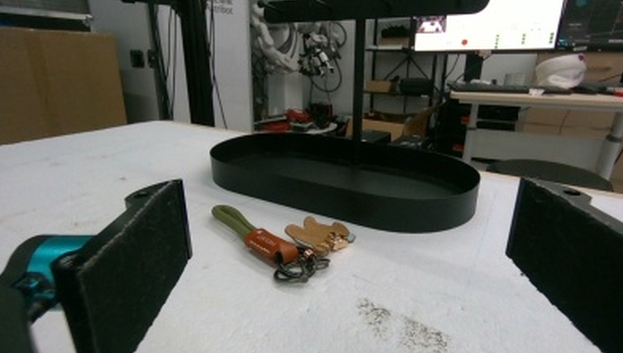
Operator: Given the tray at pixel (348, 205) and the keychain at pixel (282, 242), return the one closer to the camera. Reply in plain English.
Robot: That's the keychain.
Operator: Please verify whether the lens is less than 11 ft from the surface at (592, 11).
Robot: Yes.
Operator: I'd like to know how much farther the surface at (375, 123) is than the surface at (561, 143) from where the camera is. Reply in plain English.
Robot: About 3.5 ft further away.
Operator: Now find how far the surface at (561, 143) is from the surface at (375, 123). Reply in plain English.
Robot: Somewhere around 4.2 ft.
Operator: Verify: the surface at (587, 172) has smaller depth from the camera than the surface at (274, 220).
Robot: No.
